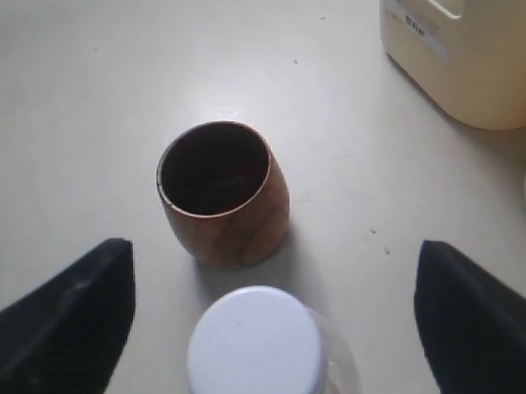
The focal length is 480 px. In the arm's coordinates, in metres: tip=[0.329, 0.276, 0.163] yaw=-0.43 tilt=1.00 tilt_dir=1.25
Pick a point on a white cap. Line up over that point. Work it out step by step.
White cap: at (256, 348)
Spot straight below the gripper: (290, 305)
Error right in the picture ≈ -0.010 m
Error up in the picture ≈ -0.011 m
Picture right, in the arm's axes = (cos(yaw), sin(yaw)) = (cos(-0.43), sin(-0.43)) = (0.909, -0.417)
Picture up, in the arm's axes = (-sin(yaw), cos(yaw)) = (0.417, 0.909)
Move = error right · picture right + error up · picture up = -0.010 · (0.909, -0.417) + (-0.011) · (0.417, 0.909) = (-0.014, -0.006) m
Target = tip + move = (0.329, 0.276) + (-0.014, -0.006) = (0.315, 0.270) m
Distance to move = √((-0.014)² + (-0.006)²) = 0.015 m
Lined up already (within 0.02 m)? 0.015 < 0.02, so yes
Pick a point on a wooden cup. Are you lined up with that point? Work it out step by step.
Wooden cup: at (219, 179)
Spot straight below the gripper: (290, 305)
Error right in the picture ≈ -0.060 m
Error up in the picture ≈ 0.122 m
Picture right, in the arm's axes = (cos(yaw), sin(yaw)) = (cos(-0.43), sin(-0.43)) = (0.909, -0.417)
Picture up, in the arm's axes = (-sin(yaw), cos(yaw)) = (0.417, 0.909)
Move = error right · picture right + error up · picture up = -0.060 · (0.909, -0.417) + 0.122 · (0.417, 0.909) = (-0.004, 0.136) m
Target = tip + move = (0.329, 0.276) + (-0.004, 0.136) = (0.325, 0.412) m
Distance to move = √((-0.004)² + 0.136²) = 0.136 m
Lined up (within 0.02 m)? 0.136 ≥ 0.02, so no
